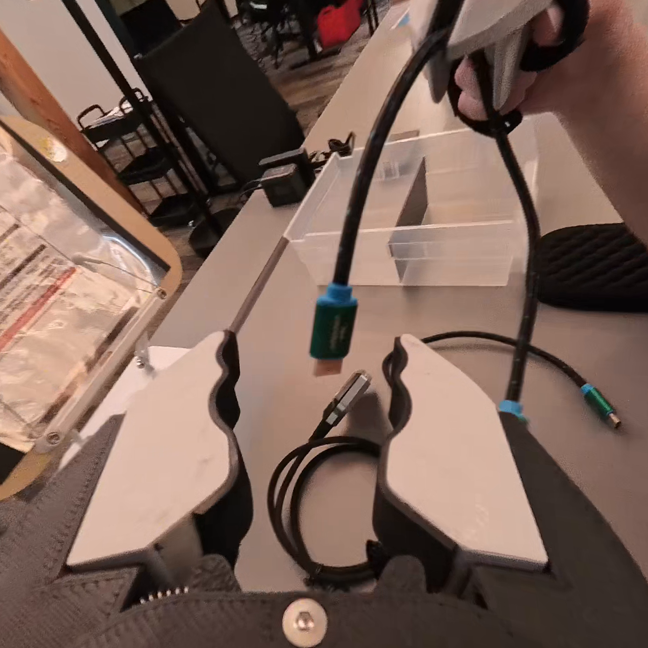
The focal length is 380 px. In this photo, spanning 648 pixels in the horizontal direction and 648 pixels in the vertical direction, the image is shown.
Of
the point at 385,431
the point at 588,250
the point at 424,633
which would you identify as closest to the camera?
the point at 424,633

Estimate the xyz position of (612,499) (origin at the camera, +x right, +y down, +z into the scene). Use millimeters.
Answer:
(230, 142, 290)

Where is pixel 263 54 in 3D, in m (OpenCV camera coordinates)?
(-0.708, -3.072, 4.703)

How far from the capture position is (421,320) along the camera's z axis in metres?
0.479

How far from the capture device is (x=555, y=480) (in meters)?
0.072

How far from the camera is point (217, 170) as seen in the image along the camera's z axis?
3017 millimetres

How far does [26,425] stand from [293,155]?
25.35 inches

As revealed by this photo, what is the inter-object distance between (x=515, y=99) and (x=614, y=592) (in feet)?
0.896

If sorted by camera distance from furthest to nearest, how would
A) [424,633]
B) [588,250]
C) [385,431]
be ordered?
[588,250] → [385,431] → [424,633]

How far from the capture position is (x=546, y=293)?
428 millimetres

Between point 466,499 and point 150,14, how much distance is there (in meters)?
3.403

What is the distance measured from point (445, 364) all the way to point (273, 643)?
3.21 inches

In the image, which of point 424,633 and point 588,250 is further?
point 588,250

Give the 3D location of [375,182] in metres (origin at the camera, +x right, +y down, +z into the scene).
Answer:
(0.083, -0.225, 0.645)

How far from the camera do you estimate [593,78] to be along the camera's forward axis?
25.8cm

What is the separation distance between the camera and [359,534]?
1.073 ft

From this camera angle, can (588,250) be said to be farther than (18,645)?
Yes

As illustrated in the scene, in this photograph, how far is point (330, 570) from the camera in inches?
11.92

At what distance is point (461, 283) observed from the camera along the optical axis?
1.619ft

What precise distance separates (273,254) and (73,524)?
2.125ft

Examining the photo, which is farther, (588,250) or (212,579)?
(588,250)

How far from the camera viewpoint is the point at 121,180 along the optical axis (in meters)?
2.398

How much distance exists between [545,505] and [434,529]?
0.022 meters
